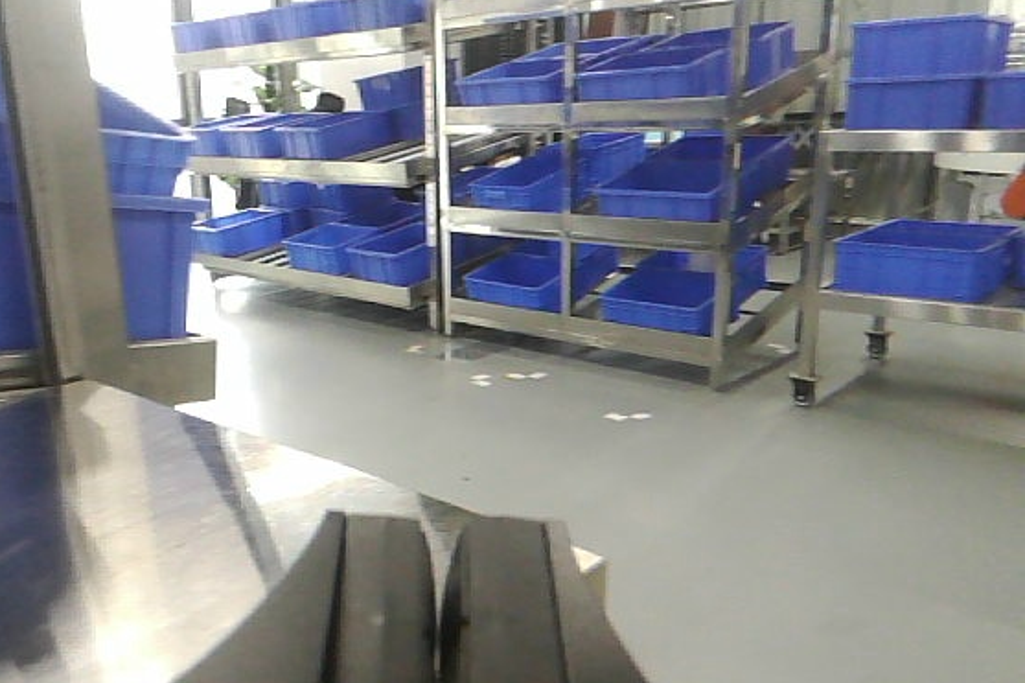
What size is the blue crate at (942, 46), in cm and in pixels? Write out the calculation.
Real size ≈ 41.6 cm
Edges: (855, 50), (1008, 43)
Size in the image = √((1008 - 855)² + (50 - 43)²) = 153 px
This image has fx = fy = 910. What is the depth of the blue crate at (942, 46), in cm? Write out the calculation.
Distance = focal length · real size / size in the image = 910 · 41.6 / 153 = 247.4 cm
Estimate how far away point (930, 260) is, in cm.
265.6
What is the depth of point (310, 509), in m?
0.539
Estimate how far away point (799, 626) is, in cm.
173.0
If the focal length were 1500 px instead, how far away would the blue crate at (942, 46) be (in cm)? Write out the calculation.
Distance = focal length · real size / size in the image = 1500 · 41.6 / 153 = 407.8 cm
